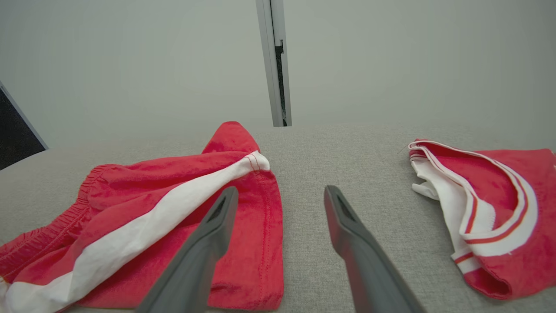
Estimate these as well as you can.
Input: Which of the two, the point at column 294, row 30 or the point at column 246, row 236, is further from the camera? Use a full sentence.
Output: Between the point at column 294, row 30 and the point at column 246, row 236, the one lying at greater depth is the point at column 294, row 30.
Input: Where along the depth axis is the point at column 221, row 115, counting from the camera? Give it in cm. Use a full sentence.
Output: From where the picture was taken, the point at column 221, row 115 is about 66.6 cm away.
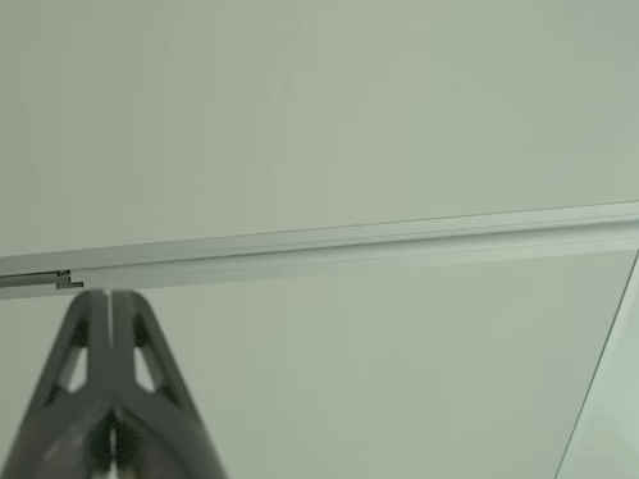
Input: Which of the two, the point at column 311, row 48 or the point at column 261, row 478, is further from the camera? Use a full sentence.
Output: Between the point at column 311, row 48 and the point at column 261, row 478, the one lying at greater depth is the point at column 261, row 478.
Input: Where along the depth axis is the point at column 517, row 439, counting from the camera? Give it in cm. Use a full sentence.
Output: From where the picture was taken, the point at column 517, row 439 is about 86.4 cm away.
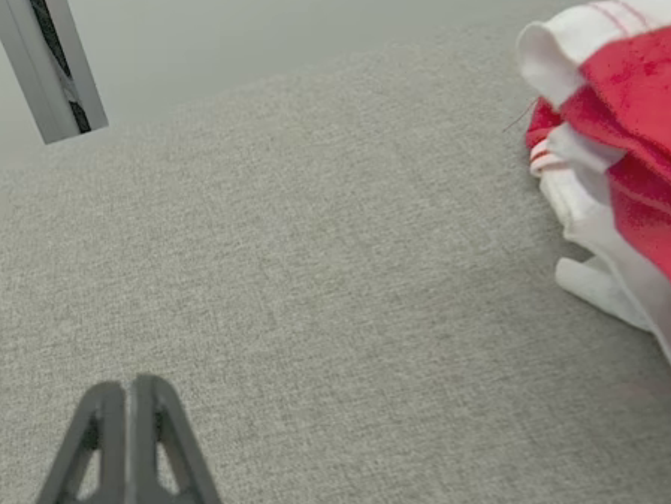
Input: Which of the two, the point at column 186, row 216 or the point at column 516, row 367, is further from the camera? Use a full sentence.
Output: Between the point at column 186, row 216 and the point at column 516, row 367, the one lying at greater depth is the point at column 186, row 216.
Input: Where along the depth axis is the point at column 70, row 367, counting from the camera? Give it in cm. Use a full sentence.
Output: From where the picture was taken, the point at column 70, row 367 is about 21.9 cm away.
